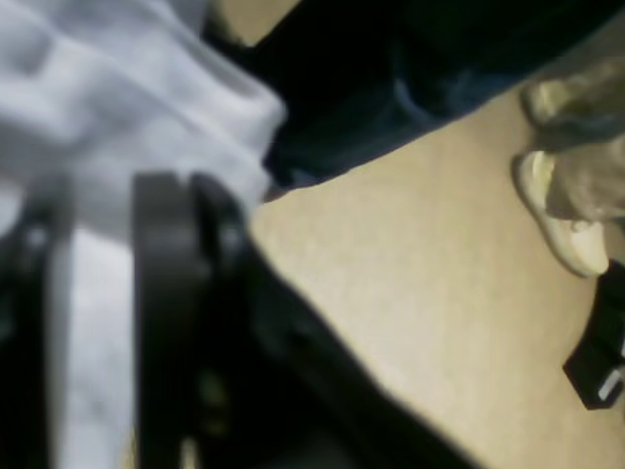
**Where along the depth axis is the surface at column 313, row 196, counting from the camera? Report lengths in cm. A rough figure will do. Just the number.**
128

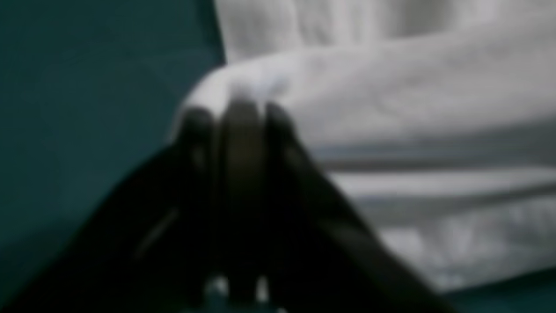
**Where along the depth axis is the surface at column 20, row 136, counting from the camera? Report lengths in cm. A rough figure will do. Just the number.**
18

